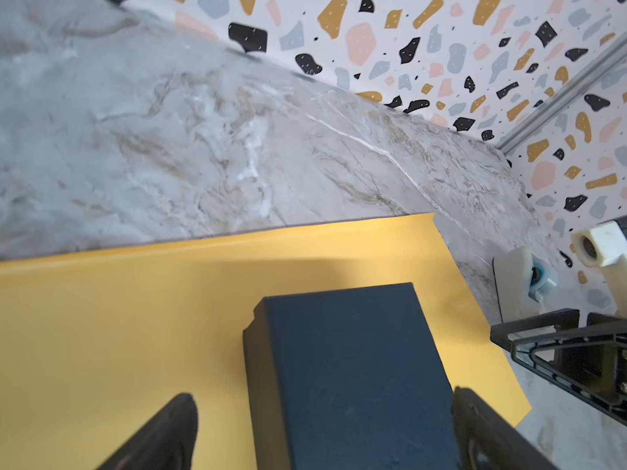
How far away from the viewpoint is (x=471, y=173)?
0.56 meters

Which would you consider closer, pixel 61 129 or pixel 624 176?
pixel 61 129

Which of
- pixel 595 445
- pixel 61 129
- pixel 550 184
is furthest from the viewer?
pixel 550 184

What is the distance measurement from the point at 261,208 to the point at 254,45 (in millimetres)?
282

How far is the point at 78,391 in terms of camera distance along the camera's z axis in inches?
7.12

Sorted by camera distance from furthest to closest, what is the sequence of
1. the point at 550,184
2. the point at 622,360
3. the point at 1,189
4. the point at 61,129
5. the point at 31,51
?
the point at 550,184
the point at 31,51
the point at 61,129
the point at 1,189
the point at 622,360

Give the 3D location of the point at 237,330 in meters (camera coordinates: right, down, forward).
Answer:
(-0.060, 0.072, 0.236)

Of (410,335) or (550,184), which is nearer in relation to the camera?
(410,335)

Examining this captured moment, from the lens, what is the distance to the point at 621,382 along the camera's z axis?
0.623 feet

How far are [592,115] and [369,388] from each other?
769mm

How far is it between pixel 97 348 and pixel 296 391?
13.5 centimetres

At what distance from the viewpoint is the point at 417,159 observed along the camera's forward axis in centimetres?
49.3

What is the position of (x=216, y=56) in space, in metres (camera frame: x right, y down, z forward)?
(-0.124, -0.215, 0.387)

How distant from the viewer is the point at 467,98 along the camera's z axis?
0.60 m

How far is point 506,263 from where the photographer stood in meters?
0.42

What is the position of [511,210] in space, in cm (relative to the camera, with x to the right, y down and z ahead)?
(40.0, -4.6, 56.9)

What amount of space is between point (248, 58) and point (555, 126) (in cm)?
68.9

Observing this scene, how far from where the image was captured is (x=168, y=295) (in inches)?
8.96

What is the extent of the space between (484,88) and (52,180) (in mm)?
698

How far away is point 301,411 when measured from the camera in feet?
0.51

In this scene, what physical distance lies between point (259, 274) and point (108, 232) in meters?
0.12

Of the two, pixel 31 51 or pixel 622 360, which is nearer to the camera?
pixel 622 360

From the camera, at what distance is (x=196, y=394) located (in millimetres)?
205
